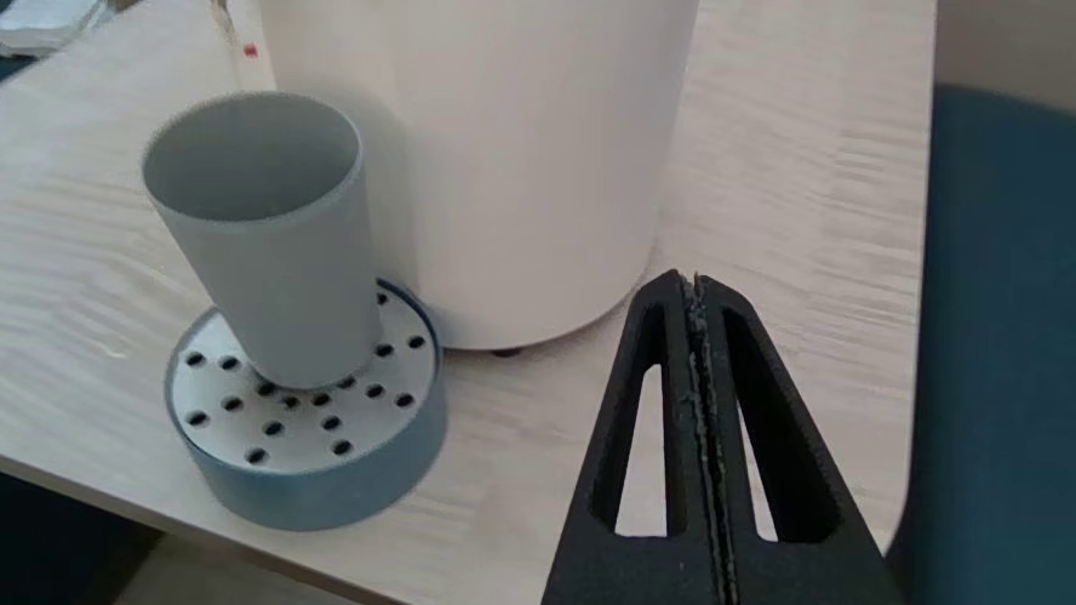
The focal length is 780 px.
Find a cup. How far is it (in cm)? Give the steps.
Position in the image: (253, 160)
Endpoints: (214, 99), (369, 358)
Size in the image = √((369 − 214)² + (358 − 99)²) = 302 px
Actual size ≈ 12.2 cm
Distance = focal length × actual size / size in the image = 780 × 12.2 / 302 = 31.5 cm
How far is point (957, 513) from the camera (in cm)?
73.0
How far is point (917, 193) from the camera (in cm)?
56.1
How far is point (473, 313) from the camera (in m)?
0.391
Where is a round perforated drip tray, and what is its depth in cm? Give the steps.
Position in the image: (313, 455)
Endpoints: (181, 433), (441, 391)
Size in the image = √((441 − 181)² + (433 − 391)²) = 263 px
Actual size ≈ 10.9 cm
Distance = focal length × actual size / size in the image = 780 × 10.9 / 263 = 32.3 cm
